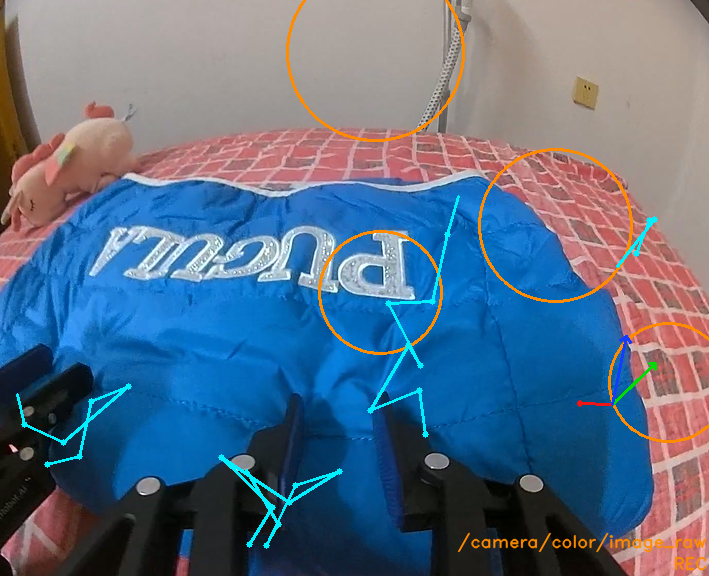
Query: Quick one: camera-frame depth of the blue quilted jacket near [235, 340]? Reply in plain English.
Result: Close to 13.1 centimetres.
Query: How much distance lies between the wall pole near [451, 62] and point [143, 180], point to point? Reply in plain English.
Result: I'd say 67.9 centimetres.
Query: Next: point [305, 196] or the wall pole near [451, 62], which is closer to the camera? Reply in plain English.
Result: That would be point [305, 196].
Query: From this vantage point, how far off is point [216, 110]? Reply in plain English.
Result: That's 86.7 centimetres.
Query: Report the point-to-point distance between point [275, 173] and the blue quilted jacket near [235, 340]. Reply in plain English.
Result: 30.9 centimetres
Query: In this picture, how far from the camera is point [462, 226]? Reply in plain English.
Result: Approximately 19.6 centimetres.
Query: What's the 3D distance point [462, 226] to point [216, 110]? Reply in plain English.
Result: Around 101.8 centimetres, point to point.
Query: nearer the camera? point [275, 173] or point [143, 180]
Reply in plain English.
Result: Point [143, 180].
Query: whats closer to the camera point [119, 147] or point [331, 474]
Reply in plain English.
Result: It looks like point [331, 474] is nearer.
